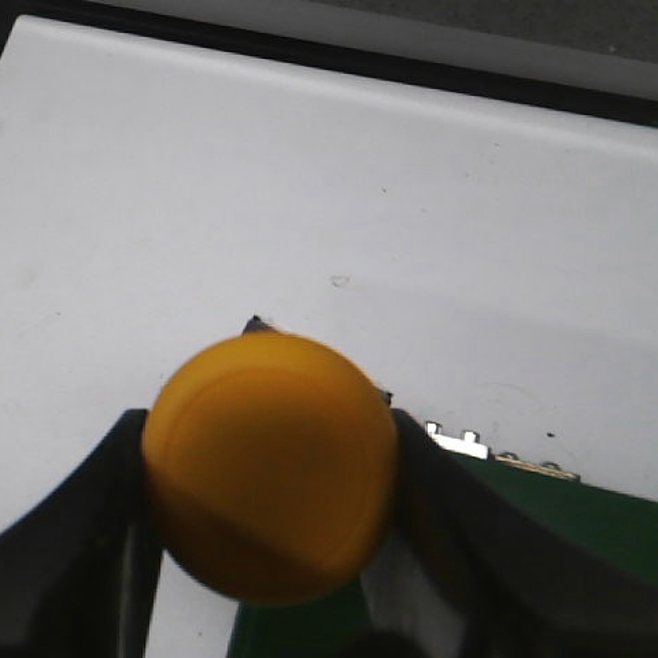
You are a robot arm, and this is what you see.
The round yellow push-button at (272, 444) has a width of 4 centimeters.
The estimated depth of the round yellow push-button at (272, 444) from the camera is 10 centimeters.
